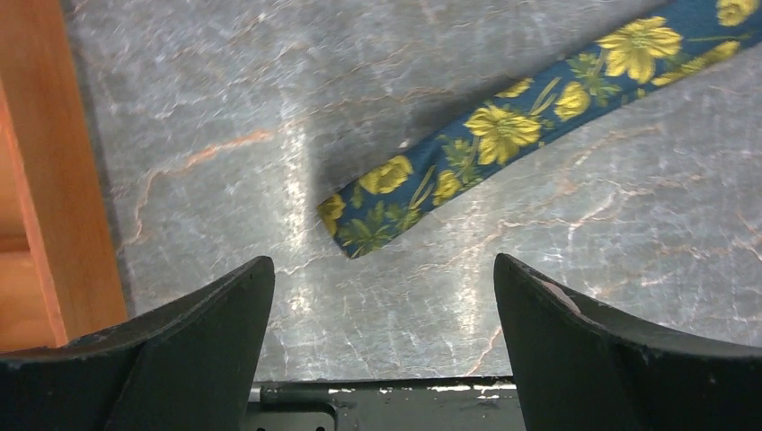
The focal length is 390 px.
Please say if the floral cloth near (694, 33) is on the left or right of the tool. right
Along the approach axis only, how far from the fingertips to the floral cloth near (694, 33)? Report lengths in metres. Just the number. 0.135
